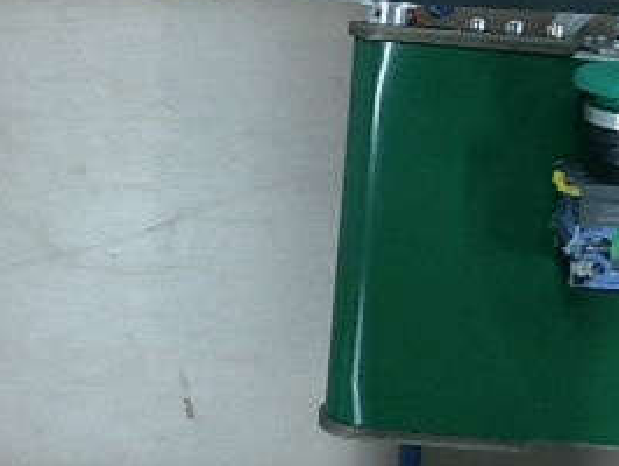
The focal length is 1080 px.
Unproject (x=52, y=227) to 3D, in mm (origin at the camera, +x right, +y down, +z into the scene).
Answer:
(-113, -3, 480)

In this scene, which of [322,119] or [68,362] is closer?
[322,119]

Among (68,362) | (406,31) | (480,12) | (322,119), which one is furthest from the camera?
(68,362)

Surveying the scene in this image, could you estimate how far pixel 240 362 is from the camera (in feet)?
1.626

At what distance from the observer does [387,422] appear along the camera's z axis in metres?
0.419

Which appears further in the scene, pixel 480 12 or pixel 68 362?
pixel 68 362

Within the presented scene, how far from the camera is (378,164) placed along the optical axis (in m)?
0.397

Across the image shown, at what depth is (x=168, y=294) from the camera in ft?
1.600

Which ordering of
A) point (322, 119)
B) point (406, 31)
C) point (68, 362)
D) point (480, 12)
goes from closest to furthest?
point (406, 31)
point (480, 12)
point (322, 119)
point (68, 362)

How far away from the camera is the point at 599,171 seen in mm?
378

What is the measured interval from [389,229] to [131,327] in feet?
0.484

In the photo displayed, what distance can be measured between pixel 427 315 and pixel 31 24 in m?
0.207

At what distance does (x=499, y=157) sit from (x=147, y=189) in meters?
0.162

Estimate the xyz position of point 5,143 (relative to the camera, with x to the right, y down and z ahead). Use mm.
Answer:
(-132, -39, 470)

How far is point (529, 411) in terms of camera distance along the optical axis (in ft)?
1.369

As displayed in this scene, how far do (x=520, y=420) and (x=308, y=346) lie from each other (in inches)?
4.42

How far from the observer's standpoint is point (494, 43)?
0.382 meters

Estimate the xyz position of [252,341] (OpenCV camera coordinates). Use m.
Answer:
(-0.026, 0.048, 0.493)

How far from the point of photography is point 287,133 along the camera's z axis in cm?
46.7

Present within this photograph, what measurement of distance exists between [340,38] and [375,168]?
84mm

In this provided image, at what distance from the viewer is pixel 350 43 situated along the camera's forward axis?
17.95 inches

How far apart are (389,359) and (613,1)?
16.1 cm

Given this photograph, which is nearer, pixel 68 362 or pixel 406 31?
pixel 406 31
